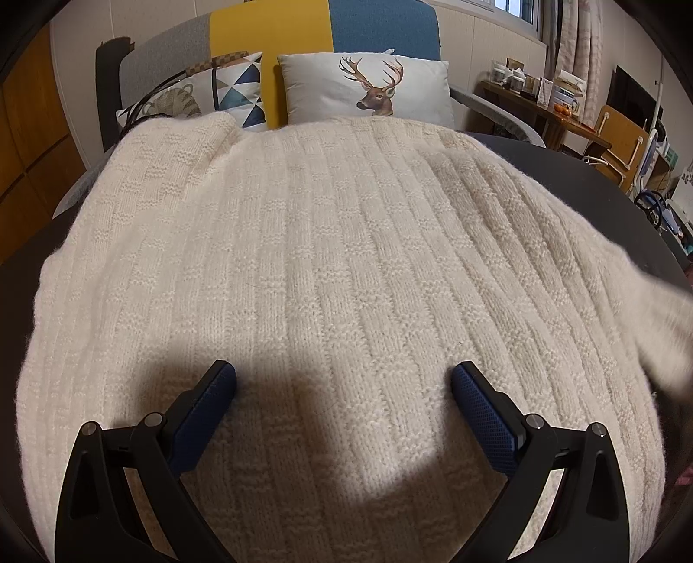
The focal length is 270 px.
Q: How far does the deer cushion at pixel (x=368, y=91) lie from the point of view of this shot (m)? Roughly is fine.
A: Maybe 0.57 meters.
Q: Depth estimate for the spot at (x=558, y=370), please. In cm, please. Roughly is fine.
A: It's about 10 centimeters away.
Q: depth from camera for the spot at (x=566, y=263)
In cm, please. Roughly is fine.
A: It's roughly 13 centimeters from the lens.
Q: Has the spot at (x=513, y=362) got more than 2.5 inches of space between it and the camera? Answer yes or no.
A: yes
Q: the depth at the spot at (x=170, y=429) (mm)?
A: I'd estimate 60 millimeters.
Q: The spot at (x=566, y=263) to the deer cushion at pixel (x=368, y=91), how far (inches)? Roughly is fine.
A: I get 27 inches.
